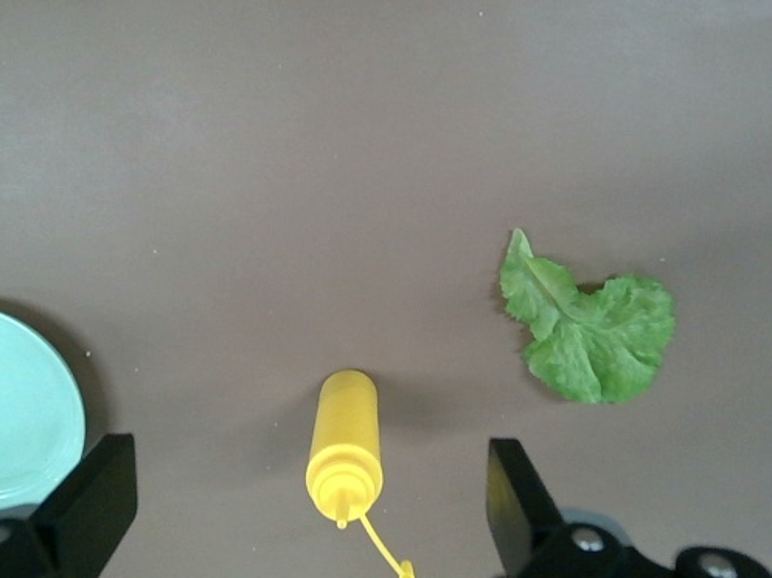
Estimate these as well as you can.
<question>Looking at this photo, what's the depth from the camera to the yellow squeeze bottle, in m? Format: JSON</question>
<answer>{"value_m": 0.361}</answer>
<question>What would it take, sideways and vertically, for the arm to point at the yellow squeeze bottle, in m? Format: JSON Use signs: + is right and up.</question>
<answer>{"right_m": 0.005, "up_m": -0.104}</answer>
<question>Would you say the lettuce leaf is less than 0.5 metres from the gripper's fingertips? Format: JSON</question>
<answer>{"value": true}</answer>
